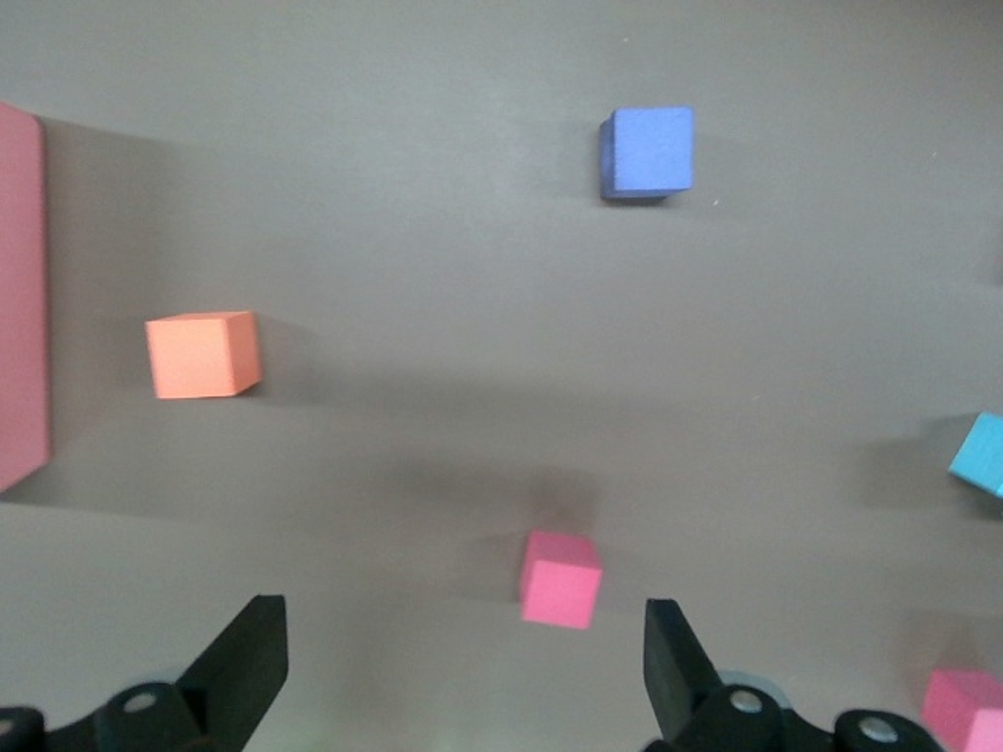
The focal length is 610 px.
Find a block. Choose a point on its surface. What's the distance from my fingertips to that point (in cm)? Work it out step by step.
Where the fingertips would meet: at (468, 612), depth ≈ 16.4 cm
Block: at (204, 353), depth ≈ 46.8 cm
Forward = object depth - fingertip depth = 46.8 - 16.4 = 30.4 cm
Right of the fingertips ≈ -22.4 cm
Down from the fingertips ≈ -8.5 cm
Straight-line distance = sqrt(forward^2 + right^2 + down^2) = sqrt(30.4^2 + (-22.4)^2 + (-8.5)^2) = 38.7 cm
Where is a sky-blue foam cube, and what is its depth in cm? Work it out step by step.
Location: (646, 141)
Edges: (647, 108), (647, 198)
Size in the image = 198 - 108 = 90 px
Physical size ≈ 6.4 cm
Depth = focal length * physical size / size in the image = 610 * 6.4 / 90 = 43.4 cm
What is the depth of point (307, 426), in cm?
54.9
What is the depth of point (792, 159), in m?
0.514
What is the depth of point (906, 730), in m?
0.094
